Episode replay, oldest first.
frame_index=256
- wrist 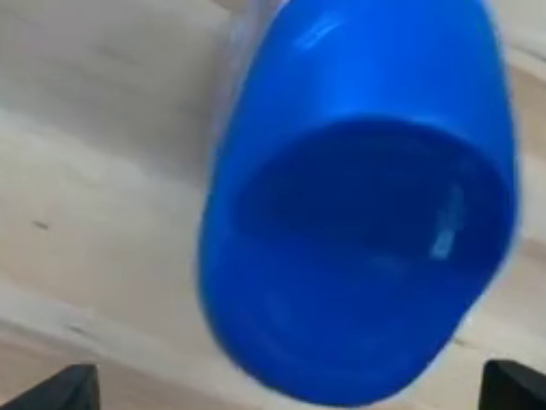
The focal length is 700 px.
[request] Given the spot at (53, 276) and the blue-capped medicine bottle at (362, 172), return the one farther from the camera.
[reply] That's the spot at (53, 276).
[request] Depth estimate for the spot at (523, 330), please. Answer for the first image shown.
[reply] 8.2 inches.
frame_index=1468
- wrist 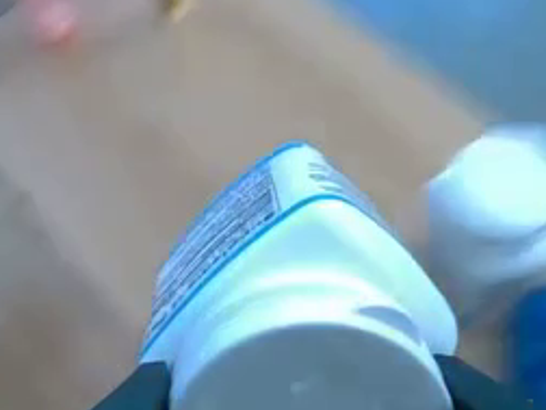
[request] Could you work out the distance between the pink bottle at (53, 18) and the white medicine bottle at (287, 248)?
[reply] That's roughly 13.2 inches.
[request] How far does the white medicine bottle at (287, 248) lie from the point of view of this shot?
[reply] 4.3 inches or so.
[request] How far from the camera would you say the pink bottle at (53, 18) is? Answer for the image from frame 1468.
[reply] 15.7 inches, roughly.
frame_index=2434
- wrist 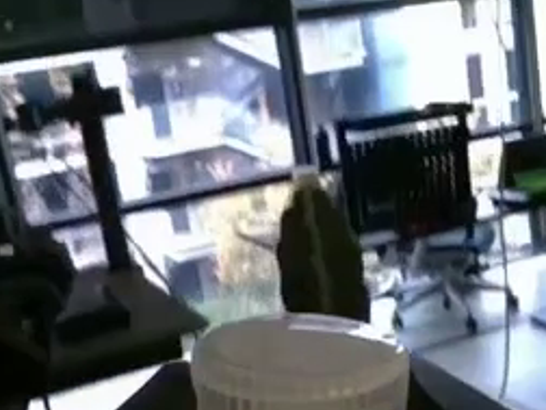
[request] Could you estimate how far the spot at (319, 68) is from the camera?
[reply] About 158.1 inches.
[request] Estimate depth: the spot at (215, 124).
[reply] Roughly 151.7 inches.
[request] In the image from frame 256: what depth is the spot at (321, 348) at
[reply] That's 4.6 inches.
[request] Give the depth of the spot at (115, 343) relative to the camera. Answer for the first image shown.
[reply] 8.0 inches from the camera.
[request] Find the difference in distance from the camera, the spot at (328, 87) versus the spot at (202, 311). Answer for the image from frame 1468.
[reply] Something like 10.5 inches.
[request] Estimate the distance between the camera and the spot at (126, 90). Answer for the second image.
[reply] 15.2 inches or so.
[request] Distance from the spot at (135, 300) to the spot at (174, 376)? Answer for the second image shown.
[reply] It's about 9.4 inches.
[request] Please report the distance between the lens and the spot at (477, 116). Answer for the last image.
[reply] That's 170.0 inches.
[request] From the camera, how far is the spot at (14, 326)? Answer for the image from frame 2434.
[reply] 15.8 inches, roughly.
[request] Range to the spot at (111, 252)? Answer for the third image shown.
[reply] I'd estimate 52.6 inches.
